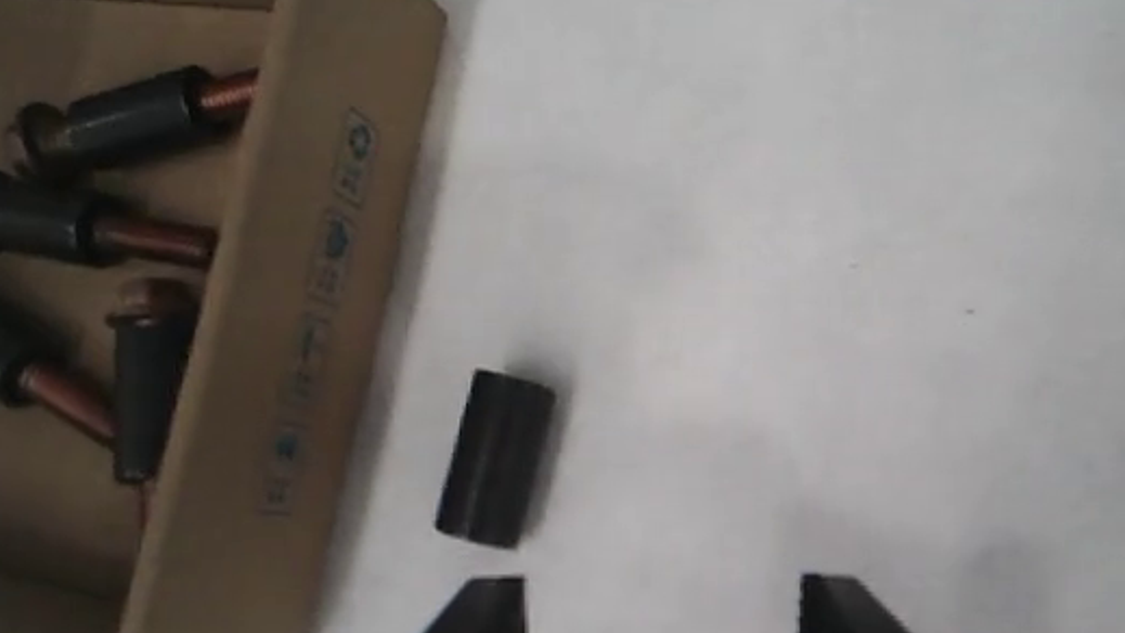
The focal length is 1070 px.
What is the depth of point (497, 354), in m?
0.233
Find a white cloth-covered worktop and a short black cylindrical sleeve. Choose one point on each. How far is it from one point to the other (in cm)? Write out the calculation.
White cloth-covered worktop: at (996, 224), depth ≈ 20.6 cm
Short black cylindrical sleeve: at (493, 458), depth ≈ 21.1 cm
Gap in the image plane ≈ 10.7 cm
Depth gap = 21.1 - 20.6 = 0.5 cm
Distance = √(gap in the image plane² + depth gap²) = √(10.7² + 0.5²) = 10.7 cm
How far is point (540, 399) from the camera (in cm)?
21.6
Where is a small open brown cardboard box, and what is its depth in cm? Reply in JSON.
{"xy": [326, 332], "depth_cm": 22.1}
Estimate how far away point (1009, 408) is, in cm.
20.0
